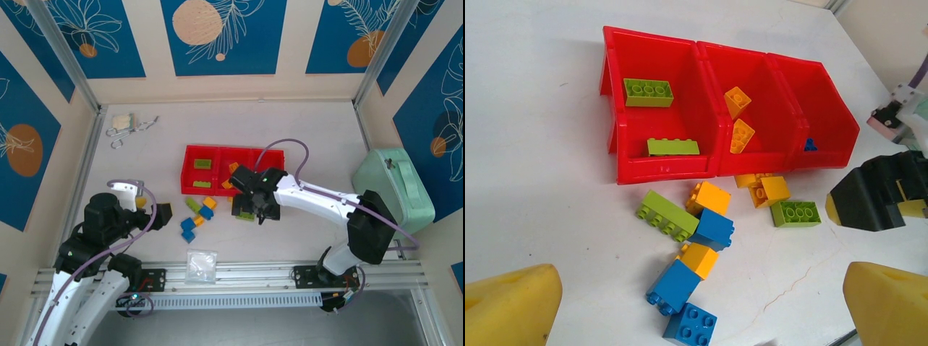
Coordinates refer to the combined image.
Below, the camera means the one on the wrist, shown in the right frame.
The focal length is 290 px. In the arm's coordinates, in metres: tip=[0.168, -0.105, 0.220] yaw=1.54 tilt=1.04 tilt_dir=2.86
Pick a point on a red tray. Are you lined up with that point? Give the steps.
Red tray: at (661, 172)
Where the gripper would land if lowered vertically: (613, 318)
Error right in the image ≈ 0.027 m
Error up in the image ≈ 0.142 m
Image right, in the arm's axes = (cos(yaw), sin(yaw)) = (cos(1.54), sin(1.54)) = (0.031, 1.000)
Image up, in the arm's axes = (-sin(yaw), cos(yaw)) = (-1.000, 0.031)
Move = error right * image right + error up * image up = 0.027 * (0.031, 1.000) + 0.142 * (-1.000, 0.031) = (-0.141, 0.031) m
Target = tip + move = (0.168, -0.105) + (-0.141, 0.031) = (0.027, -0.074) m
Length of the move = sqrt((-0.141)^2 + 0.031^2) = 0.144 m
Lined up (within 0.02 m)? 0.144 >= 0.02, so no
